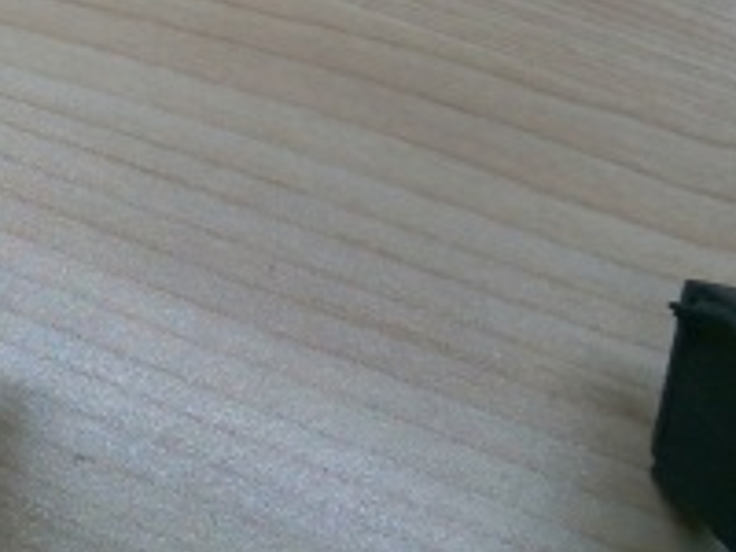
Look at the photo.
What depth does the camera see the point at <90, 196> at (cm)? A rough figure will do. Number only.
11
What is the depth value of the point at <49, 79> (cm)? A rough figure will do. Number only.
12
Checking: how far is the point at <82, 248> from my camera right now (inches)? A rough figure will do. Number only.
4
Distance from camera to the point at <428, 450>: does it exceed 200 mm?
no
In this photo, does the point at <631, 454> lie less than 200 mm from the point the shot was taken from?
yes
